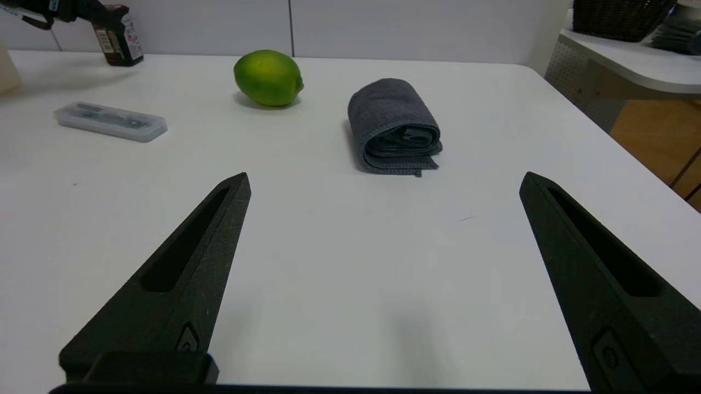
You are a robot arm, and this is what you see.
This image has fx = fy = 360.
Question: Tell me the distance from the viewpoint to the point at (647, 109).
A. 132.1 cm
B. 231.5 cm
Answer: B.

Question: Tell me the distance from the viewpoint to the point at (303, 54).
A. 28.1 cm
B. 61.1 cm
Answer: B.

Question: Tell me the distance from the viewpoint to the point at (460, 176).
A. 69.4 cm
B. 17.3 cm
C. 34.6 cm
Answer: C.

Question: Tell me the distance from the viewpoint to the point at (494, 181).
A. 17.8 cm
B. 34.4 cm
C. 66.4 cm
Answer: B.

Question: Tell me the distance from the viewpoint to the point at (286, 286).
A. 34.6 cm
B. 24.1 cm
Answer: B.

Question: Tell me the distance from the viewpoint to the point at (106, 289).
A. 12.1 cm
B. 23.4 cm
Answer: B.

